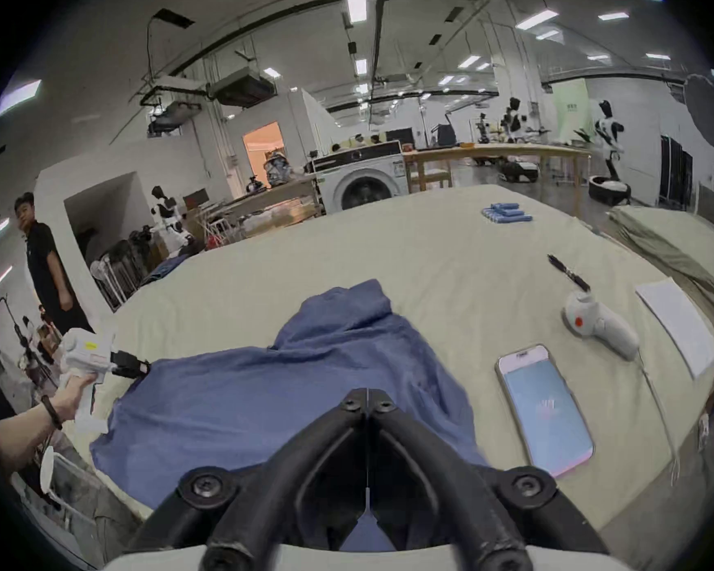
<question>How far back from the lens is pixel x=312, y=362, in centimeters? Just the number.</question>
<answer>31.9</answer>
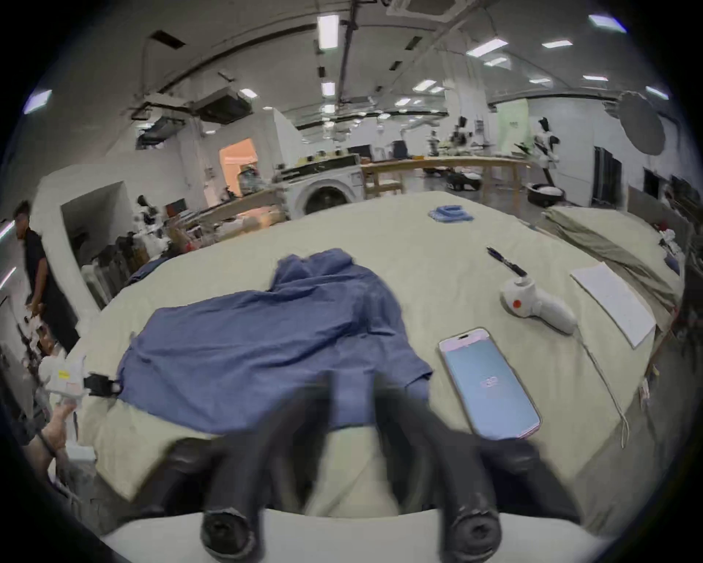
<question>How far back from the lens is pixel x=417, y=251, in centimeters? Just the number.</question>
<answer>47.3</answer>
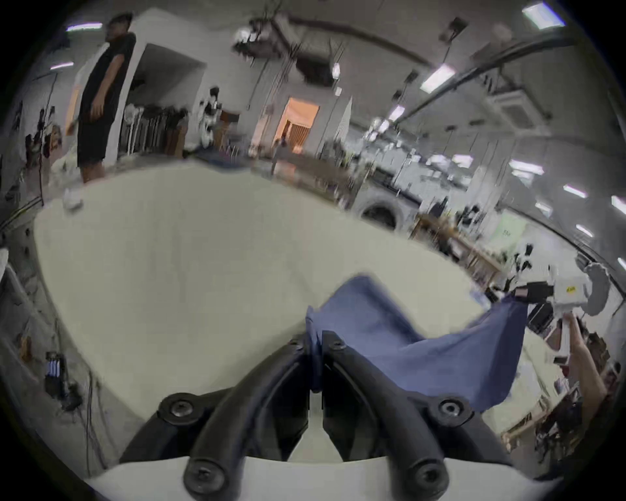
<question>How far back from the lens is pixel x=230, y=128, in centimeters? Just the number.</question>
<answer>424.4</answer>
